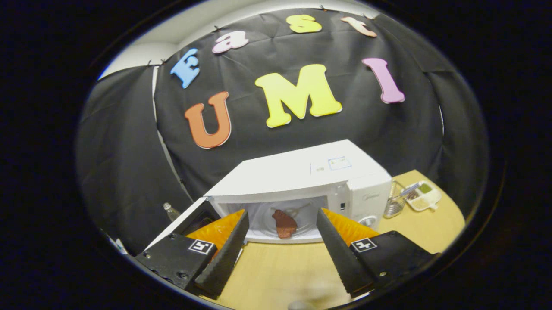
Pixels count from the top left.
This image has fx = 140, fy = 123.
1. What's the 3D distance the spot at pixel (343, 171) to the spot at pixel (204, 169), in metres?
0.771
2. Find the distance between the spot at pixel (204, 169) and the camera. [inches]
29.7
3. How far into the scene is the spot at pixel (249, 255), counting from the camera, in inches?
13.1
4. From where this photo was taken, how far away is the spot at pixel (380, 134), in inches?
20.7
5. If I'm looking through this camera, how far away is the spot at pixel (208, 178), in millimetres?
764
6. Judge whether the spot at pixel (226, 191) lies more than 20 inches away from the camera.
no
